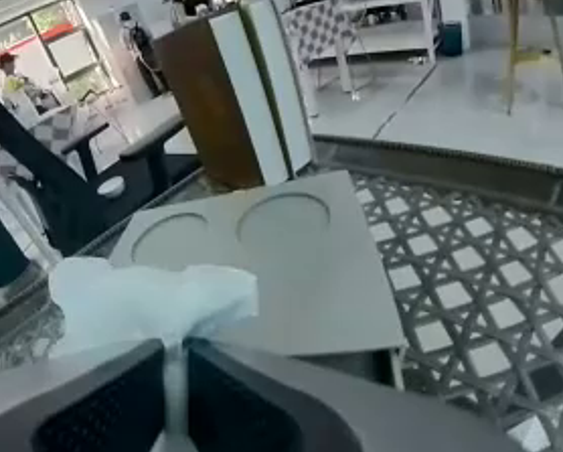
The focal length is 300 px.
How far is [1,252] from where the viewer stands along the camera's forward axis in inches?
48.50

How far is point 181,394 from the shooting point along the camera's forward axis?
0.333 feet

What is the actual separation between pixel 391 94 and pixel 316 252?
7.794 feet

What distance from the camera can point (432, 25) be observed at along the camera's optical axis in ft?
8.300

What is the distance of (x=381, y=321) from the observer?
17.8 centimetres

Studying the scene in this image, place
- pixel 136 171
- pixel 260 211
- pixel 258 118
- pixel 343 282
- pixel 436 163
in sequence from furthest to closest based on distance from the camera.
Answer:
pixel 136 171 → pixel 436 163 → pixel 258 118 → pixel 260 211 → pixel 343 282

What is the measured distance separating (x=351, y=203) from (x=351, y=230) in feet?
0.103

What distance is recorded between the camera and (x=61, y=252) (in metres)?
0.772

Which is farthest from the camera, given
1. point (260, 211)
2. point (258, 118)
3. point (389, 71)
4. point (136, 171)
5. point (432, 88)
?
point (389, 71)

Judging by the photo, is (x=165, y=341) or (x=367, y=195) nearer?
(x=165, y=341)

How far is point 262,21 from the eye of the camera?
28.9 centimetres

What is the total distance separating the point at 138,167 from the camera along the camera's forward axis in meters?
1.033

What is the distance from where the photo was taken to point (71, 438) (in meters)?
0.056

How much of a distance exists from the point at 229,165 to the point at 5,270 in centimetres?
176.1

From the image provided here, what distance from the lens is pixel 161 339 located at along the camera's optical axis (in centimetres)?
10.1

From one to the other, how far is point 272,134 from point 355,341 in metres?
0.245

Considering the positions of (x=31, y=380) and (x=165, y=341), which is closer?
(x=31, y=380)

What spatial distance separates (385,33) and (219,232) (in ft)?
11.464

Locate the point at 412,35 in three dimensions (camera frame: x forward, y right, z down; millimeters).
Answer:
(2658, 1347, -1735)

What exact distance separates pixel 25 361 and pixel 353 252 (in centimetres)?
34.7

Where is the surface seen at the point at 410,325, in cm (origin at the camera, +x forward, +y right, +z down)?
(23.8, 10.0, 7.5)

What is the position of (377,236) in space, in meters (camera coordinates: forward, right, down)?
(0.314, 0.096, 0.011)
